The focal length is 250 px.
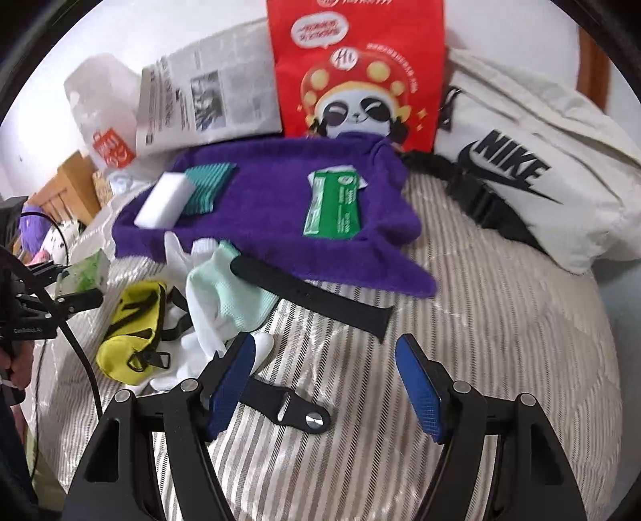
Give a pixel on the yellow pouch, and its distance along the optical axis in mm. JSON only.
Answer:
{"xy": [132, 341], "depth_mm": 130}

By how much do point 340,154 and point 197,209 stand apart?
20.6 centimetres

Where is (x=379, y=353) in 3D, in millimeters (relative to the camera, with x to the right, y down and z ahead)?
(38, 57, 166)

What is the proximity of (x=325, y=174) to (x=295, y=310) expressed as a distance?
18.6cm

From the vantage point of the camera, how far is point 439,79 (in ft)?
0.712

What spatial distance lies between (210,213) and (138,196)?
136 millimetres

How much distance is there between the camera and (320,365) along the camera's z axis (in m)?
0.165

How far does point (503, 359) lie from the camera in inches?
5.85

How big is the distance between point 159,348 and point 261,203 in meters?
0.195

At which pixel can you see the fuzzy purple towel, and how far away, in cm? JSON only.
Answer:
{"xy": [265, 209], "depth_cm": 27.0}

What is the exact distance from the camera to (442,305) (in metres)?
0.185

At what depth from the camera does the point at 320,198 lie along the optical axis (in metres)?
0.266

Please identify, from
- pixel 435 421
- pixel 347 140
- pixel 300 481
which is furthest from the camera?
pixel 347 140

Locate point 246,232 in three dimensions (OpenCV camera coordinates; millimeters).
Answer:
(-67, -34, 201)

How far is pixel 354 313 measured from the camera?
0.185 metres

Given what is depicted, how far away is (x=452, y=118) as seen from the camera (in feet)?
0.791

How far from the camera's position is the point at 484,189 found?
220 millimetres

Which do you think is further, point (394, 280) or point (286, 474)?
point (394, 280)

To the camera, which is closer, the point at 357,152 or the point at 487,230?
the point at 487,230
